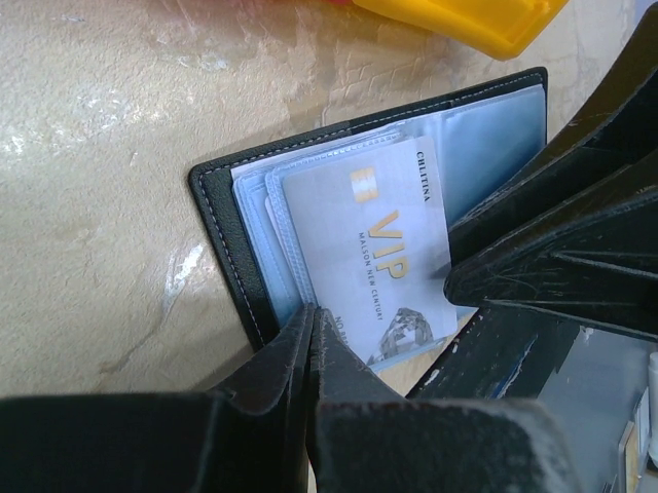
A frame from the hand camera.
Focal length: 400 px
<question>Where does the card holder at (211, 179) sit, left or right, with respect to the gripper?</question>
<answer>The card holder at (211, 179)? left.</answer>
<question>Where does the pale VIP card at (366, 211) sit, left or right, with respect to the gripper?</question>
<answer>The pale VIP card at (366, 211)? right.</answer>
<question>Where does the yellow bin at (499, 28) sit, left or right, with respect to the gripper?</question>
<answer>The yellow bin at (499, 28)? right.</answer>
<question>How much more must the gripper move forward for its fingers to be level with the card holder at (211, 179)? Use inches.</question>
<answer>0.6 inches along the approach axis.</answer>
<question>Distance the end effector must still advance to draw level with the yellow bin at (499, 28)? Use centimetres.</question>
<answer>Roughly 11.2 centimetres.</answer>
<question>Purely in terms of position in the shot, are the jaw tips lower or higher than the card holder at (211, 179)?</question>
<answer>The jaw tips are lower in the shot.</answer>
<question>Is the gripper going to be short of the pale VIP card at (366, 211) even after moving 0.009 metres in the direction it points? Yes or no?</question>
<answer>yes</answer>
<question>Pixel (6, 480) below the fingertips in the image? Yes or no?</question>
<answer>Yes.</answer>
